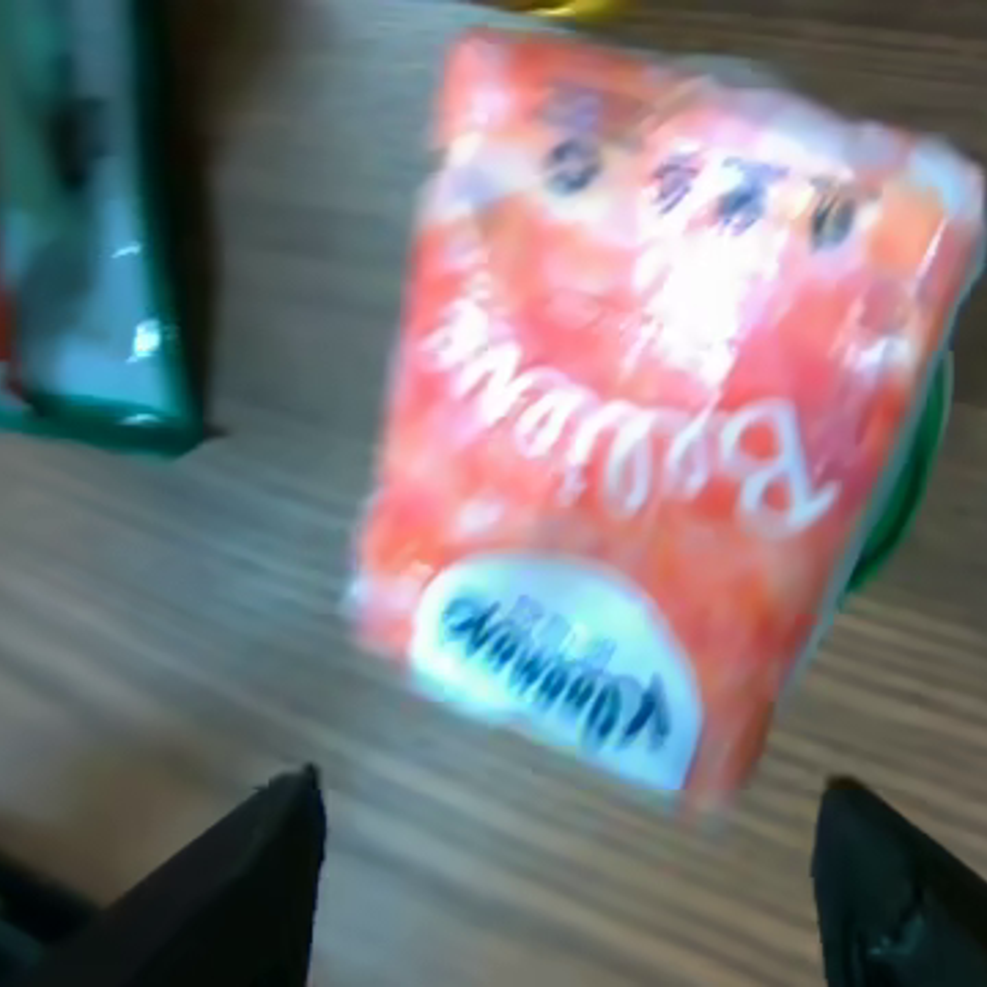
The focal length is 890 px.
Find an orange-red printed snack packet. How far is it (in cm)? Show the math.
Pixel: (656, 437)
Opposite edges: (575, 751), (733, 82)
Size in the image = √((733 − 575)² + (751 − 82)²) = 687 px
Physical size ≈ 7.3 cm
Distance = focal length × physical size / size in the image = 890 × 7.3 / 687 = 9.5 cm
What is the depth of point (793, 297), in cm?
7.7
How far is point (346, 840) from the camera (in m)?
0.288
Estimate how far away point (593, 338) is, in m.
0.085
